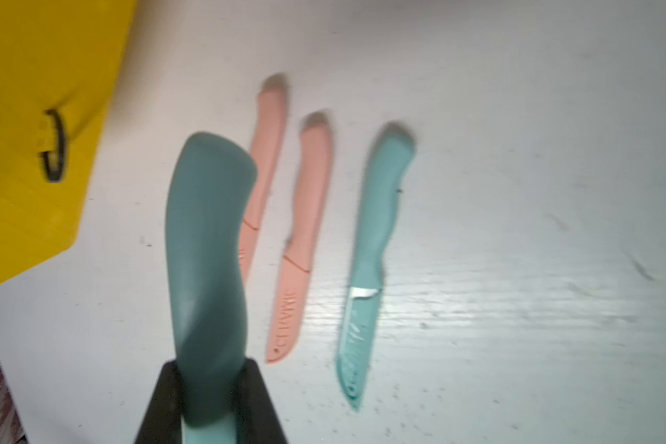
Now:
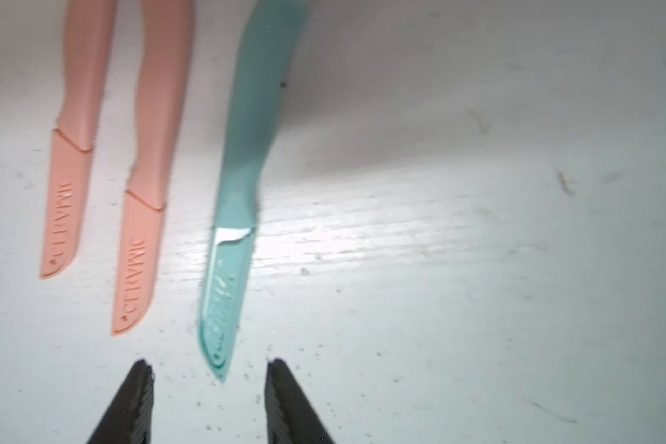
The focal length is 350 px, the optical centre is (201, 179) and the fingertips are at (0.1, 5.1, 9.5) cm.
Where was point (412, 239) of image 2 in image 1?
[514, 305]
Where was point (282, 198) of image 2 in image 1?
[402, 267]
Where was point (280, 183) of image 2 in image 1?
[400, 256]
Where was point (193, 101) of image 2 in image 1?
[332, 199]
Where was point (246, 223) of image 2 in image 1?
[375, 284]
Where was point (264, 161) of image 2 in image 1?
[387, 241]
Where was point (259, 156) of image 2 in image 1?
[383, 238]
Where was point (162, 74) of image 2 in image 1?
[312, 182]
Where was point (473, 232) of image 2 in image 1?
[568, 304]
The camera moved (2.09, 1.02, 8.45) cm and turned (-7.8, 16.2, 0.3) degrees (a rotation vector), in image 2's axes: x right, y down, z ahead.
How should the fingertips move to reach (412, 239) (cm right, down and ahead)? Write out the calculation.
Same point in image 1: (514, 305)
Lens distortion: small
Without the rotation = (514, 305) rotated by (7.8, -16.2, -0.3) degrees = (362, 236)
Disparity in x = 362 - 412 = -50 px
Pixels from centre = 362 - 201 = 161 px
Depth = (focal length × move right - pixels from centre × move ahead) / disparity = (350 × 2.09 - 161 × 8.45) / (-50) = (731.5 - 1360.45) / (-50) = -628.95 / (-50) = 12.6 cm
Right of the camera ≈ 7.6 cm
Down from the camera ≈ 2.0 cm
From the fingertips = (right, down, depth) - fingertips = (7.6, 2.0, 12.6) - (0.1, 5.1, 9.5) = (7.5, -3.1, 3.1) cm
Is that point where the fingertips would close? no
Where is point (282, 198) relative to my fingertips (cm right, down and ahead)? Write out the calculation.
Same point in image 1: (402, 267)
Lens distortion: small, but non-square pixels can throw off triangulation
Estimated depth ≈ 14.2 cm
Right of the camera = (x - centre x) × depth / focal length = (282 - 201) × 14.2 / 350 = 3.3 cm
Down from the camera = (y - centre y) × depth / focal length = (198 - 179) × 14.2 / 350 = 0.8 cm
From the fingertips = (right, down, depth) - fingertips = (3.3, 0.8, 14.2) - (0.1, 5.1, 9.5) = (3.2, -4.3, 4.7) cm
Is that point where the fingertips would close? no
